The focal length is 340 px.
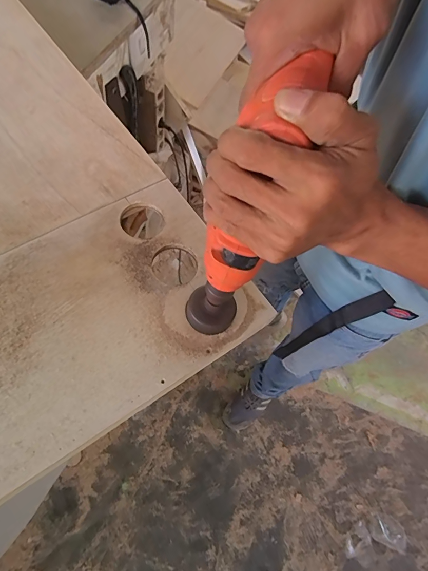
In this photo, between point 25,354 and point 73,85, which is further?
point 73,85

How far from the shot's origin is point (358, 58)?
0.240 m

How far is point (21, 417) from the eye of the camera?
34.4 centimetres

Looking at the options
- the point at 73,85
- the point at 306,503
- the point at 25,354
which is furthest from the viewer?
the point at 306,503

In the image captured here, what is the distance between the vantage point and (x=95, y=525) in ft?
2.996

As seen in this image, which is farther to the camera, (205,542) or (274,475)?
(274,475)

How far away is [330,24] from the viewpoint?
22.8 centimetres

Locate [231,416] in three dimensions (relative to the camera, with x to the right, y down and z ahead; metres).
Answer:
(0.056, 0.437, 1.083)

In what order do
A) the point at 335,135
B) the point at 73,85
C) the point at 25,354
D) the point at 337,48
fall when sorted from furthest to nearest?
the point at 73,85 → the point at 25,354 → the point at 337,48 → the point at 335,135

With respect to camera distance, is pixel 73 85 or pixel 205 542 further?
pixel 205 542

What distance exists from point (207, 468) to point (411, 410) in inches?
30.39

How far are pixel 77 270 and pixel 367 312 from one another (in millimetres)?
375

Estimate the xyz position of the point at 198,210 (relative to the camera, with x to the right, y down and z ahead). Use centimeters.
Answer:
(-7.5, -32.6, 155.9)

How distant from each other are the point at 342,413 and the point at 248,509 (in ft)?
1.550

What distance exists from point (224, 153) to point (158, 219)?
291 millimetres

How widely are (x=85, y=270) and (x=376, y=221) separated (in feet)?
1.120

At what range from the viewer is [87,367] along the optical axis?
382mm

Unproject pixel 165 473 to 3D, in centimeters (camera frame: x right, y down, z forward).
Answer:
(-15.8, 60.7, 101.7)

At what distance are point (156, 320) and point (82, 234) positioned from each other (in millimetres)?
161

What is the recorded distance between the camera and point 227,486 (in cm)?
102.1

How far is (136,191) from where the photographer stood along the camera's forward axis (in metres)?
0.513

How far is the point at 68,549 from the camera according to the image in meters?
0.870

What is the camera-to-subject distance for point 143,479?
3.259 feet
